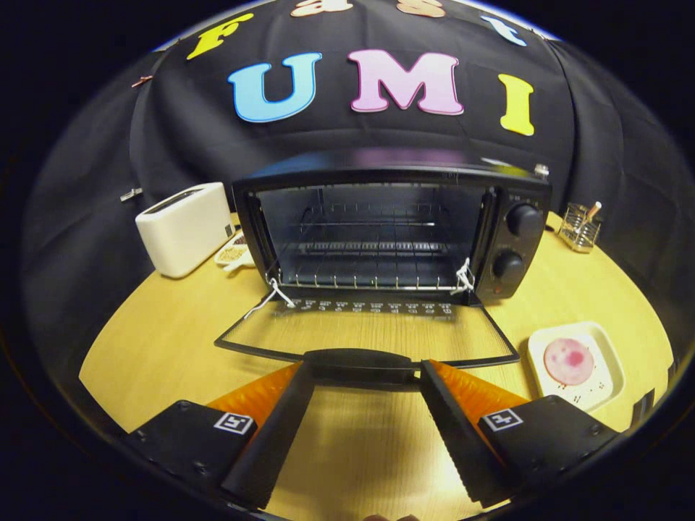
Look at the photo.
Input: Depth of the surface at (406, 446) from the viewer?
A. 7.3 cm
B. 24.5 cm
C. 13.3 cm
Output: C. 13.3 cm
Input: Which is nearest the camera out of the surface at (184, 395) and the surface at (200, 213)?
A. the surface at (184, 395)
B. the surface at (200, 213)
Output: A. the surface at (184, 395)
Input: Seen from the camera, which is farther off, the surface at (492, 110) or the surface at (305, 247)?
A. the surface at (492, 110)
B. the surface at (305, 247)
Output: A. the surface at (492, 110)
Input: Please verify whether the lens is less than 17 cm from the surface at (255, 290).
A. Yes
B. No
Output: B. No
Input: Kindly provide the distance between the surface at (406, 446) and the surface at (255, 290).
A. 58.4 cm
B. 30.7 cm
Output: B. 30.7 cm
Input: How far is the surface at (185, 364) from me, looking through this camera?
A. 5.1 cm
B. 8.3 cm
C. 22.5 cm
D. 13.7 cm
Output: C. 22.5 cm
